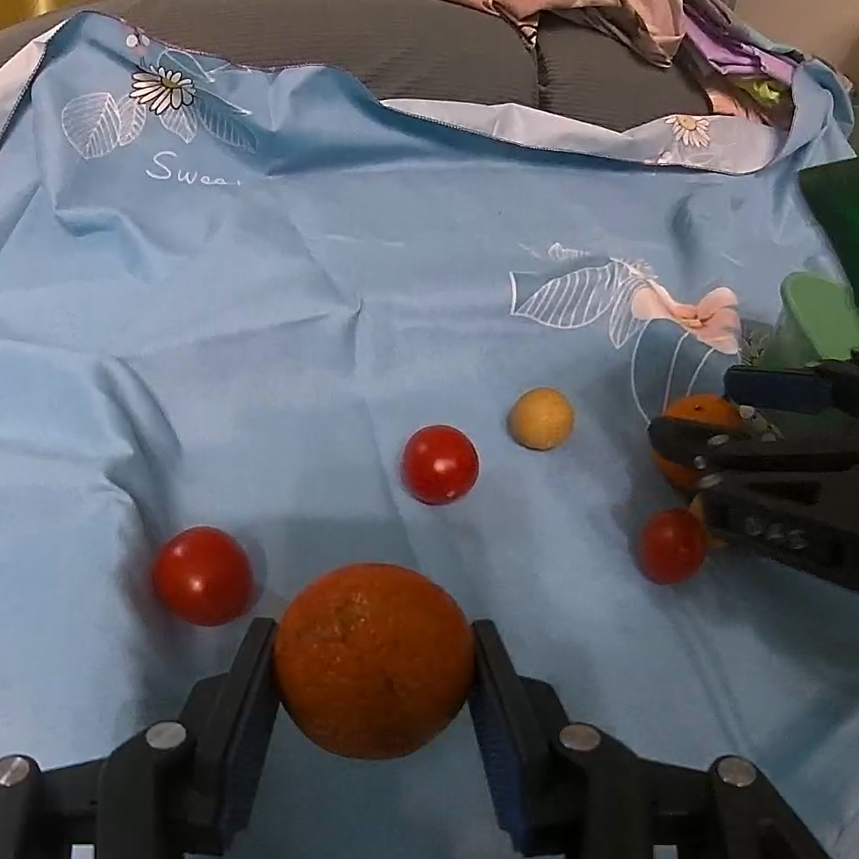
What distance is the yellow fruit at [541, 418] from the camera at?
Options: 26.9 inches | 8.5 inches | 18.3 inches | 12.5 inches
8.5 inches

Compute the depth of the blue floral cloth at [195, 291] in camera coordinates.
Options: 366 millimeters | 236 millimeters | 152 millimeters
236 millimeters

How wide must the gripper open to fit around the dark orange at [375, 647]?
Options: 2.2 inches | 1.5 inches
1.5 inches

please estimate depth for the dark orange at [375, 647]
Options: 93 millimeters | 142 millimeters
93 millimeters

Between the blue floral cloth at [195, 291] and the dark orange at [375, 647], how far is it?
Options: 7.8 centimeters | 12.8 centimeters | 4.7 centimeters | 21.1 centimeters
21.1 centimeters

